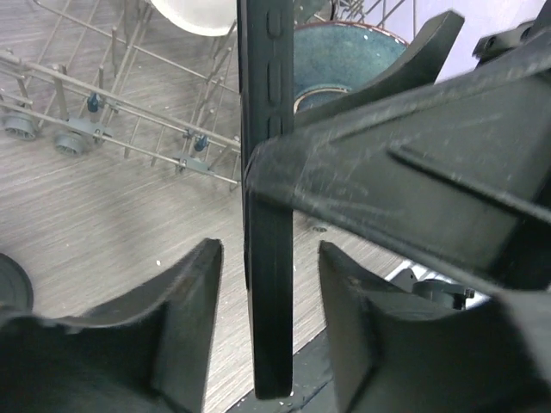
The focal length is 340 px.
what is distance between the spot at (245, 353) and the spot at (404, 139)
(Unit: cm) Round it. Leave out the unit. 40
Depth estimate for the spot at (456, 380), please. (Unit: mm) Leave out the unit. 46
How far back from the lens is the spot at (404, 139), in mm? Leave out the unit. 84
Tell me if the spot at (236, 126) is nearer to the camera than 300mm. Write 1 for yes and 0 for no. 0
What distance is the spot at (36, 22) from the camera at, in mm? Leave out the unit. 400
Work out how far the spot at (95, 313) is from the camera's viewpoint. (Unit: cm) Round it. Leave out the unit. 7
